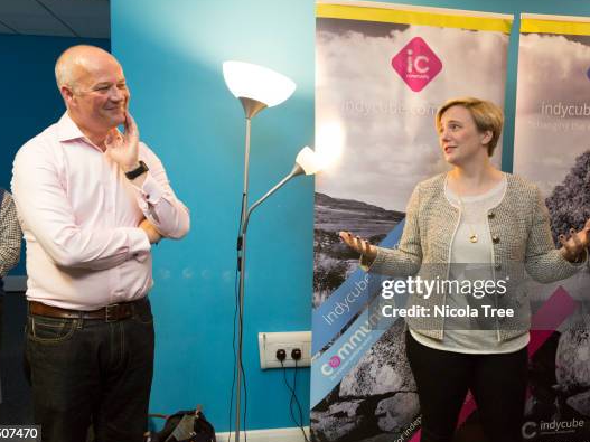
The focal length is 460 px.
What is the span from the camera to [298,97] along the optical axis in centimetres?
231

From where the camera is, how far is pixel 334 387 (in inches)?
81.4

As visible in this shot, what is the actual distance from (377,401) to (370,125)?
125cm

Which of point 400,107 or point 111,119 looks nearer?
point 111,119

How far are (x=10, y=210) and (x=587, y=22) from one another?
9.15 feet

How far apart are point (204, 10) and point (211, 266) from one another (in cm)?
124

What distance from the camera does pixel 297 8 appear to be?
2.27 metres

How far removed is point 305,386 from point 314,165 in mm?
1231

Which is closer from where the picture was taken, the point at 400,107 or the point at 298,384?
the point at 400,107

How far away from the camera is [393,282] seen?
2052 millimetres

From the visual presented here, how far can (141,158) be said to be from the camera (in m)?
1.55

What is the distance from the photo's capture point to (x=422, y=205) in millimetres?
1718

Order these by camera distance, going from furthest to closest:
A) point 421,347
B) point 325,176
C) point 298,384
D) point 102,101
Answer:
1. point 298,384
2. point 325,176
3. point 421,347
4. point 102,101

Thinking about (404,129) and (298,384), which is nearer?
(404,129)

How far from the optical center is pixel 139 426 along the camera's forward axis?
156cm

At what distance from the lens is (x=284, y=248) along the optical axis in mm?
2371

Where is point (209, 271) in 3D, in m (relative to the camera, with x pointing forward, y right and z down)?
(2.33, -0.43, 0.25)

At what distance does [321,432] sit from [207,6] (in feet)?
6.75

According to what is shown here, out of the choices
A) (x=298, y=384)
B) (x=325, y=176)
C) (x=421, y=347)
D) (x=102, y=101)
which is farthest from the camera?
(x=298, y=384)

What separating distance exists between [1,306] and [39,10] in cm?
320

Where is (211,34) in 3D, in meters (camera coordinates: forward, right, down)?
(2.22, -0.40, -0.90)

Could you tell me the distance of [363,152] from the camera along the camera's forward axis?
2.01m

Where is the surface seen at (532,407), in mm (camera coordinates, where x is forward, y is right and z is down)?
(2183, 1141, 898)
